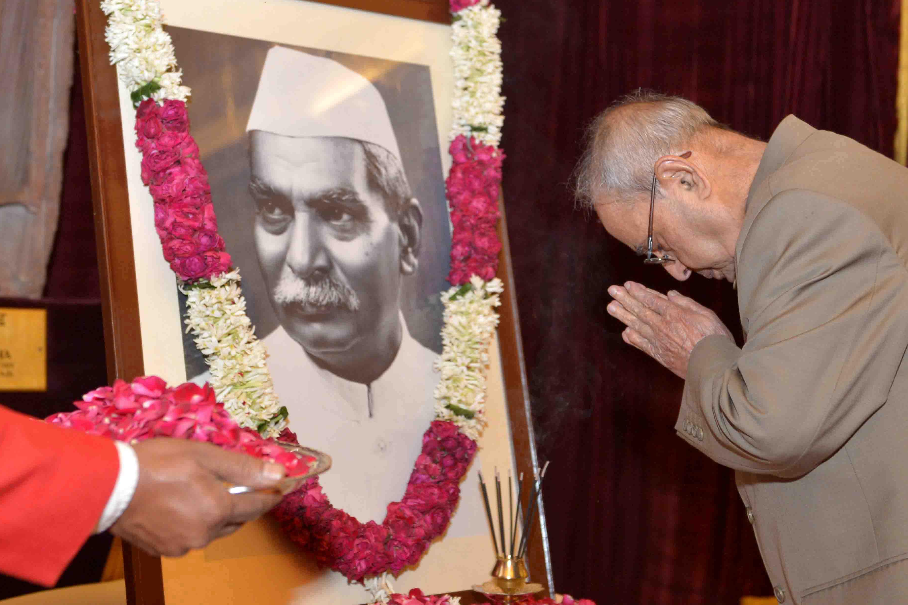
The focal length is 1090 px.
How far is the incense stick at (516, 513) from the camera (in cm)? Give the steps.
Endpoints: (511, 470), (512, 557)
Real span ≈ 24.8 cm
Span in pixels = sqrt((512 - 511)^2 + (557 - 470)^2) = 87 px
Distance = focal length * real span / span in pixels = 1090 * 24.8 / 87 = 310.7 cm
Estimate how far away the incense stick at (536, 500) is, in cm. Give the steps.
Endpoints: (541, 468), (526, 551)
Real span ≈ 23.4 cm
Span in pixels = sqrt((541 - 526)^2 + (551 - 468)^2) = 84 px
Distance = focal length * real span / span in pixels = 1090 * 23.4 / 84 = 303.6 cm
